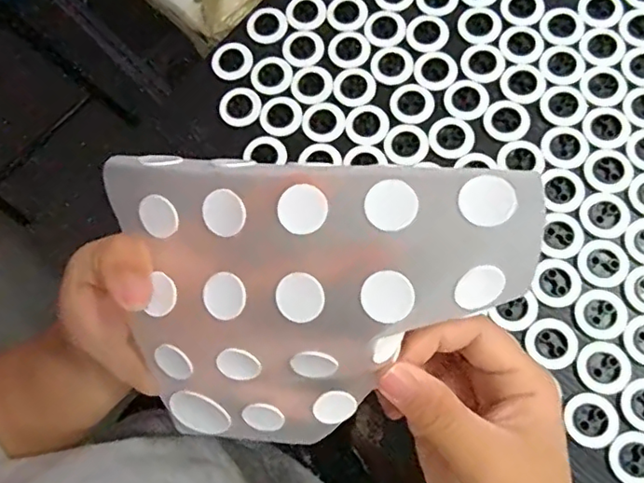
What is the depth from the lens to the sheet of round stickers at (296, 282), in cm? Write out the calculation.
Edge pixels: (110, 208), (545, 227)
True span across the view: about 16.3 cm
Span in the image = sqrt((545 - 110)^2 + (227 - 208)^2) = 435 px
Focal length: about 580 px
Depth = focal length * true span / span in the image = 580 * 16.3 / 435 = 21.7 cm
